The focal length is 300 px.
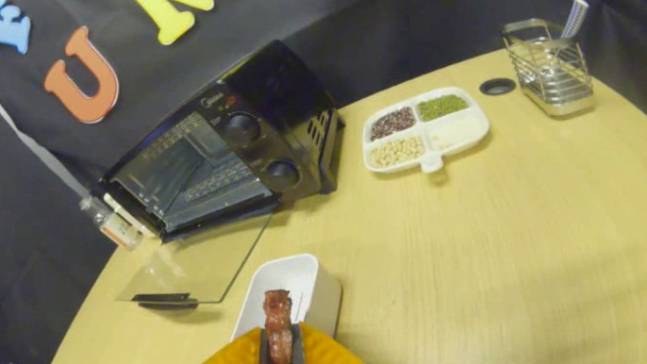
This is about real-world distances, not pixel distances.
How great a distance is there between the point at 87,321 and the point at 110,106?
0.666 m

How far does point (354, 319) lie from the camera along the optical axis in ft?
0.720

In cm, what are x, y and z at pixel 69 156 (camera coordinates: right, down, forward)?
(-87.4, -13.3, 78.2)

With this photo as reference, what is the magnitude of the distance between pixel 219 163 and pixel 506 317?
0.529 m

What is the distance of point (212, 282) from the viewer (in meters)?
0.359

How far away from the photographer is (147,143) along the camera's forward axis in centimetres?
34.5

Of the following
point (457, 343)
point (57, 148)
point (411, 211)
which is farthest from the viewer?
point (57, 148)

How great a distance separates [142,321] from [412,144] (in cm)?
48.5

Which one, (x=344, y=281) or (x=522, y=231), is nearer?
(x=522, y=231)

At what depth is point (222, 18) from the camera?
21.88 inches

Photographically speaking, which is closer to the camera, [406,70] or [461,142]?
[461,142]

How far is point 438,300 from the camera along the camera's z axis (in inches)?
7.75

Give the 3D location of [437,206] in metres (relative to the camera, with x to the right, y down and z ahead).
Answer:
(0.109, 0.025, 0.276)

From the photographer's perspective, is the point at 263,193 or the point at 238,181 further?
the point at 238,181

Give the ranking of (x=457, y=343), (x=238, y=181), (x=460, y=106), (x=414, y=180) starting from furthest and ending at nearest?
(x=238, y=181) > (x=460, y=106) > (x=414, y=180) > (x=457, y=343)

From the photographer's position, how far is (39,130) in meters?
0.713

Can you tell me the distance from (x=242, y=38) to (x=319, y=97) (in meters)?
0.297

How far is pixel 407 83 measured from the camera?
0.523m

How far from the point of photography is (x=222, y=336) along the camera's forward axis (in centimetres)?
27.2

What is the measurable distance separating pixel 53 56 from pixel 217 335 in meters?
1.015

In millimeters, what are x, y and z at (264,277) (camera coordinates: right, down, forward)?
(-51, 96, 251)

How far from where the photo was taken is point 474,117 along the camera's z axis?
32.4 cm

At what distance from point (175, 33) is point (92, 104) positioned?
14.63 inches
